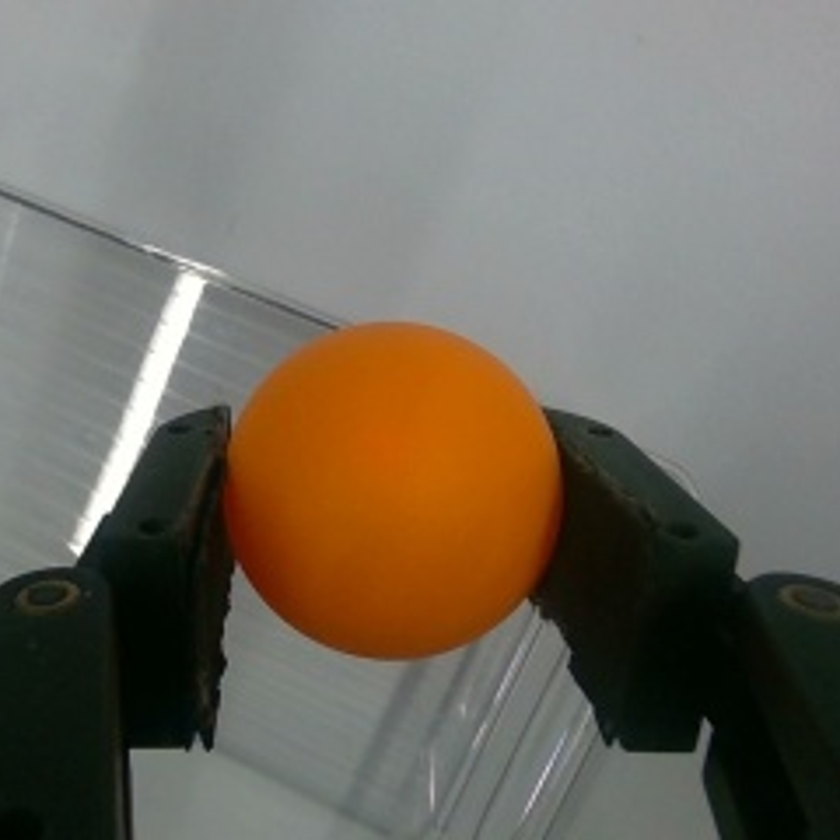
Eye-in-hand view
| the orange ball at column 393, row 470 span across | 35mm. |
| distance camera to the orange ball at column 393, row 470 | 73mm. |
